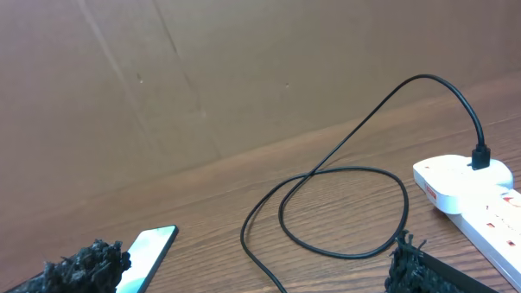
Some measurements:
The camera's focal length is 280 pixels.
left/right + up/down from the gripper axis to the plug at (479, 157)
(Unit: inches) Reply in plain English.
To line the gripper up with the plug at (479, 157) in its own frame, it should move 8.3 inches to the right and 1.7 inches down.
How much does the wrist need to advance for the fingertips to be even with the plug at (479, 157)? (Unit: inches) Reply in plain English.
Depth-wise, along the approach, the plug at (479, 157) lies in front of the fingers by 6.7 inches.
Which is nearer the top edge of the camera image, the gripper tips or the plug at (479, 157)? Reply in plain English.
The plug at (479, 157) is nearer the top of the camera image than the gripper tips.
